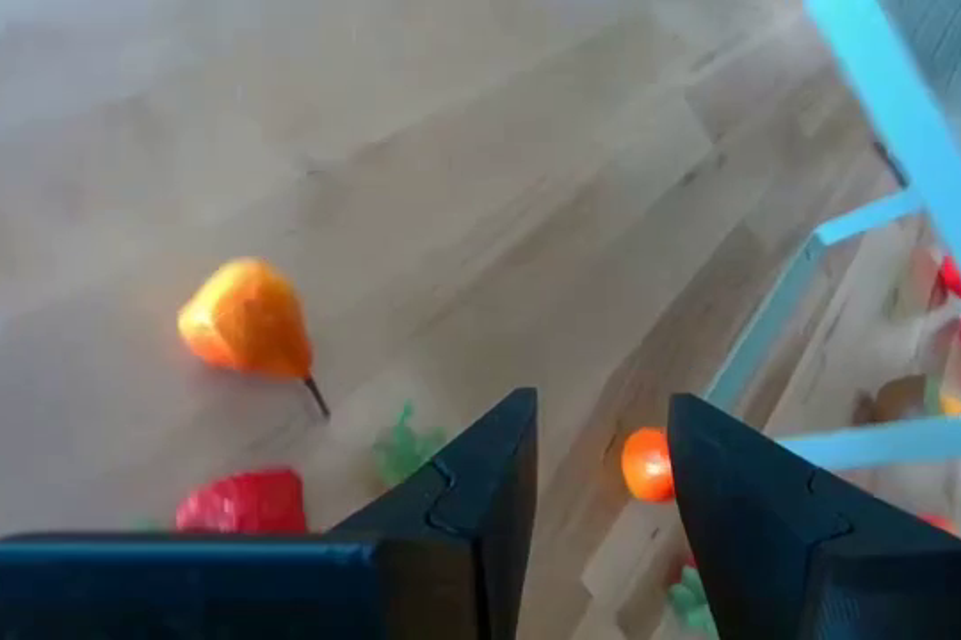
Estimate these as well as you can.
Operator: Are the gripper and the red strawberry at 251,504 aligned to within 40 mm?
1) No
2) Yes
Robot: 1
Operator: what's the side-to-side gap from the fingers to the orange fruit at 646,464
1) right 29 mm
2) left 29 mm
Robot: 1
Operator: Are you pointing at the orange pear closely enough that the miss is under 50 mm?
1) Yes
2) No
Robot: 2
Operator: Should the gripper go up or down in the onboard camera view so it's aimed squarely at the orange fruit at 646,464?
1) down
2) up
Robot: 1
Operator: Guess how far the orange fruit at 646,464 is from the lens.
1) 232 mm
2) 102 mm
3) 154 mm
Robot: 1
Operator: If the end effector travels 40 mm straight along where it's pointed, does it stop short of the red strawberry at 251,504?
1) No
2) Yes
Robot: 1
